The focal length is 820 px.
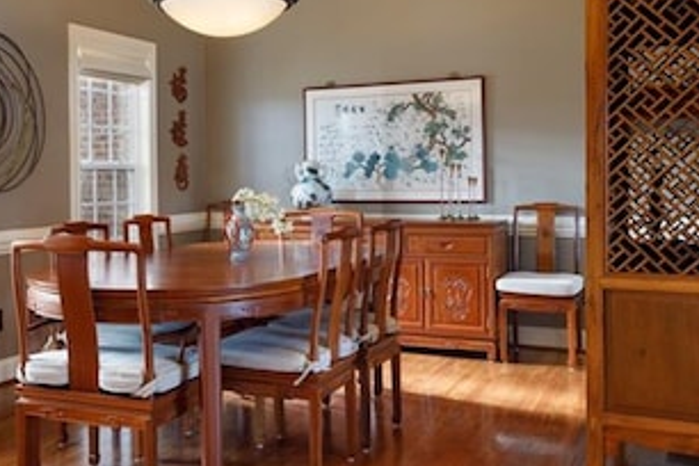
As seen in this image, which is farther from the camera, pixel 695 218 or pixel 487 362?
pixel 487 362

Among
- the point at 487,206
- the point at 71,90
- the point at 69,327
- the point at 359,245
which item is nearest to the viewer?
the point at 69,327

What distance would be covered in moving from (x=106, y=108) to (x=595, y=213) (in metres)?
3.57

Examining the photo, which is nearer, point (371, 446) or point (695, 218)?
point (695, 218)

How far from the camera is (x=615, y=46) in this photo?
2870mm

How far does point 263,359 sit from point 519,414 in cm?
162

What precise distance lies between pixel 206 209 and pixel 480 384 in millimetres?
2698

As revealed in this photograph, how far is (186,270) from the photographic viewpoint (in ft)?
10.4

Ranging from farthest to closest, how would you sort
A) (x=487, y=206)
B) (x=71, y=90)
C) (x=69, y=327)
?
(x=487, y=206) → (x=71, y=90) → (x=69, y=327)

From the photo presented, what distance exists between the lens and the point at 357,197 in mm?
6027

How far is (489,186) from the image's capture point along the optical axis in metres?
5.73

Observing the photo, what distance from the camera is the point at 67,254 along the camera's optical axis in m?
2.59

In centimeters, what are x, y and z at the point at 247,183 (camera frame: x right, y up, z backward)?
(-80, 39, -637)

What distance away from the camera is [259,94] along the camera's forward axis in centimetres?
628

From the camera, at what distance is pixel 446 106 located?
18.9 feet

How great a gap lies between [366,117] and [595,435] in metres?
3.45

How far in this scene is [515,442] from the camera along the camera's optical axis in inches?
148

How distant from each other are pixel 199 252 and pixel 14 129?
1.45 m

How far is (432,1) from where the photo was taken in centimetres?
579

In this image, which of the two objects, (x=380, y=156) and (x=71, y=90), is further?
(x=380, y=156)

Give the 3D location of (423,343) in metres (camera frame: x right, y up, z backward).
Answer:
(0.45, -0.70, -5.47)

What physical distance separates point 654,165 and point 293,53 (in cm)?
370

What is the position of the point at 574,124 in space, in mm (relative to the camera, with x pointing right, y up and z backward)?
(1412, 703, -5520)
